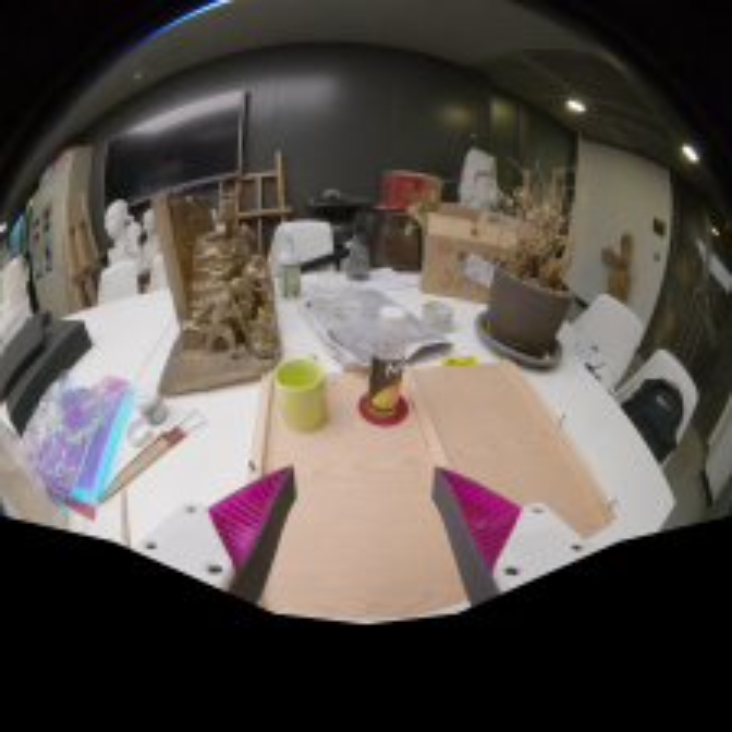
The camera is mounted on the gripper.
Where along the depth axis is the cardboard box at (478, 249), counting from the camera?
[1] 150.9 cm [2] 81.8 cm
2

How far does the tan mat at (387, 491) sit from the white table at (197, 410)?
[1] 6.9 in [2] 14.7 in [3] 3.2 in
2

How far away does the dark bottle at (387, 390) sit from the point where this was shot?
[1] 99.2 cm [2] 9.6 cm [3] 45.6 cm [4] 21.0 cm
3

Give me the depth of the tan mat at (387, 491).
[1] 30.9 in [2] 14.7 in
2

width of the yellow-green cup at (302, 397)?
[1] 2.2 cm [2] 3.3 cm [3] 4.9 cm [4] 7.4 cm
4

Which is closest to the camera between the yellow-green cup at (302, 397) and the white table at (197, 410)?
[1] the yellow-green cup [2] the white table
1

